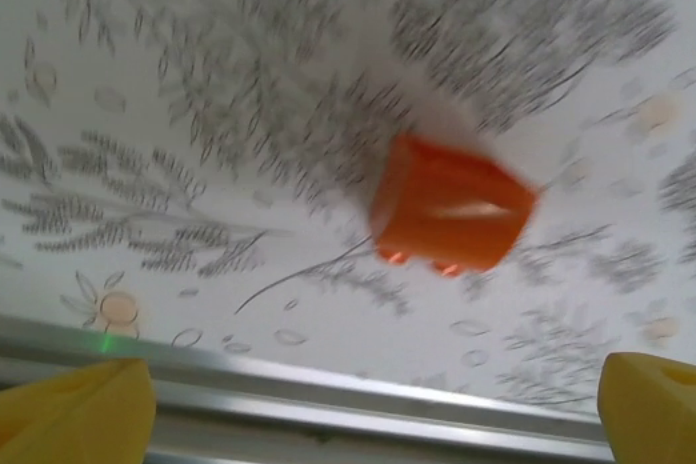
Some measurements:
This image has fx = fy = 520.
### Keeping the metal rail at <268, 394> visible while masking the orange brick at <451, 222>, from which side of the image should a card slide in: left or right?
right

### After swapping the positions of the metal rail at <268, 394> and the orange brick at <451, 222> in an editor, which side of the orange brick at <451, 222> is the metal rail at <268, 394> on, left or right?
right

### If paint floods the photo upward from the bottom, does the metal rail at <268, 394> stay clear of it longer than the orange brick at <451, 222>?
no

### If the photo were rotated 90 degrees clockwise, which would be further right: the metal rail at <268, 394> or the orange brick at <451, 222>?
the orange brick

